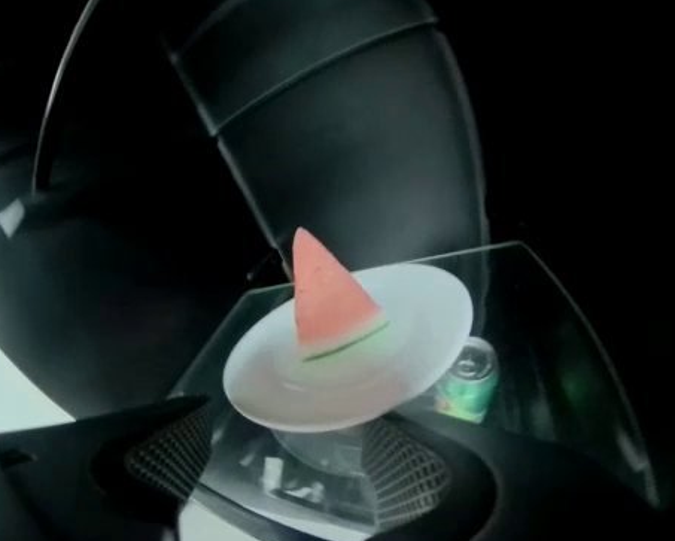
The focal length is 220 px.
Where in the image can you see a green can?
[468,379]

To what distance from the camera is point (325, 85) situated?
20.7cm

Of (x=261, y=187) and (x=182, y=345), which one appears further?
(x=261, y=187)

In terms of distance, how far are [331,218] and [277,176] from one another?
8.5cm

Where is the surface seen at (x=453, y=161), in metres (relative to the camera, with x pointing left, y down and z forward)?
(-0.123, -0.112, 0.220)

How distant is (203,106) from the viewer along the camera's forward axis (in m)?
0.226

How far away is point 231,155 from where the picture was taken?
25.9 cm

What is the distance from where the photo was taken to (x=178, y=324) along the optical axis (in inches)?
6.72

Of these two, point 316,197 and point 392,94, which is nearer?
point 392,94

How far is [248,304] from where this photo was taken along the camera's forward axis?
0.250 m

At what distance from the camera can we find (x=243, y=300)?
25.2cm

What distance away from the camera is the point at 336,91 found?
208 mm

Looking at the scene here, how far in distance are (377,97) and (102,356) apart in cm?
33.8

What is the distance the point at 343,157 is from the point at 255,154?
0.359ft

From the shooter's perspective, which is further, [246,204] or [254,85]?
[246,204]

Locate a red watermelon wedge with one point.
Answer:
[328,295]

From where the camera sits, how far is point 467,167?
220 millimetres

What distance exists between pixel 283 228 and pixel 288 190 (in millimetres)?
54

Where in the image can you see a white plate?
(352, 353)

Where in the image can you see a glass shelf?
[529,319]

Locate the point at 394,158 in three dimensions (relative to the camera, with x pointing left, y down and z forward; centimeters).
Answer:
(-6.2, -11.8, 23.2)
